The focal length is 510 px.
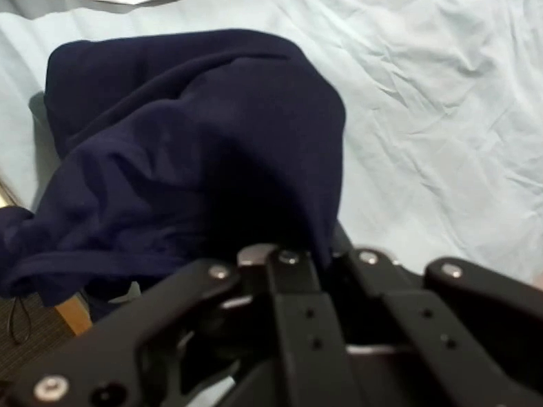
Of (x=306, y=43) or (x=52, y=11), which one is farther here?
(x=306, y=43)

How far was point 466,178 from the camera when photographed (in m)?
0.841

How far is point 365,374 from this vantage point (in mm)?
95

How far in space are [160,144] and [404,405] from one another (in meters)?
0.104

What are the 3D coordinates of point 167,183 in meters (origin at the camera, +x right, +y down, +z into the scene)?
(-0.032, -0.006, 0.155)

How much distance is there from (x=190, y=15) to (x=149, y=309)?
0.555m

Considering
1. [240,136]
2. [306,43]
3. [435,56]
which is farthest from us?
[435,56]

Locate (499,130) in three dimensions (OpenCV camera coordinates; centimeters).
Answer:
(36.8, -12.0, 87.5)

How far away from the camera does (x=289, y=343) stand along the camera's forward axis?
9.2cm

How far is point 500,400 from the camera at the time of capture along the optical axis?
0.261 ft

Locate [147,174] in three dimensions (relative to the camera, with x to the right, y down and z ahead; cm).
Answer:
(-4.0, -0.9, 15.7)

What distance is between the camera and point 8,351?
4.049 feet

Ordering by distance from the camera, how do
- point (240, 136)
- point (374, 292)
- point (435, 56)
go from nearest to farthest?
point (374, 292)
point (240, 136)
point (435, 56)

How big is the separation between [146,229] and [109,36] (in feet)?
1.493

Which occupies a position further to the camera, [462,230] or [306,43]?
[462,230]

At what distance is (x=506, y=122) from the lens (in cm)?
88.1

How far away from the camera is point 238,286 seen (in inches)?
4.81

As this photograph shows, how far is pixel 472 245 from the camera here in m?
0.849

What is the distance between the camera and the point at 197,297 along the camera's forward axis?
0.371 ft

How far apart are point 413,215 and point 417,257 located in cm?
6.3

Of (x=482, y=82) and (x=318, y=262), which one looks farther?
(x=482, y=82)

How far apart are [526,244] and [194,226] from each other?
0.877 metres

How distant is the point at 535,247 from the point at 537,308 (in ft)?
2.949
